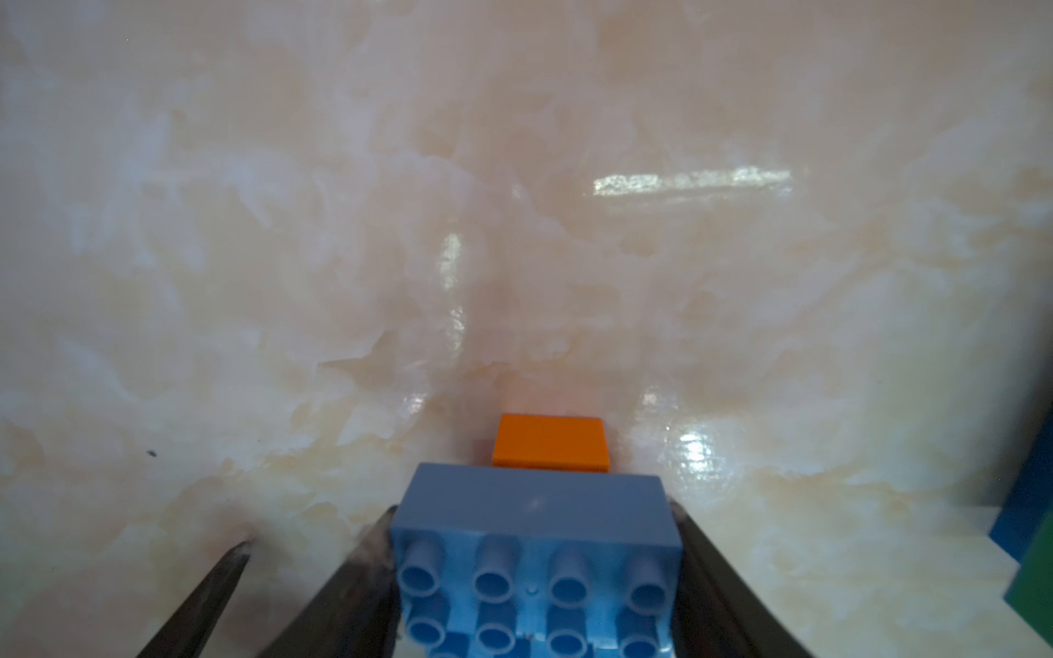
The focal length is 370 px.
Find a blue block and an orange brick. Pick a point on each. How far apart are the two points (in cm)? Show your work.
Blue block: at (539, 558), depth: about 7.2 cm
Orange brick: at (539, 442), depth: about 10.1 cm
Offset across the image: about 1.2 cm
Depth offset = 10.1 - 7.2 = 2.9 cm
Distance = sqrt(offset across the image^2 + depth offset^2) = sqrt(1.2^2 + 2.9^2) = 3.1 cm
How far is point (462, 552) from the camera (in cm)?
7.2
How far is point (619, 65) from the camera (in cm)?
8.0
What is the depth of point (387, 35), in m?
0.080
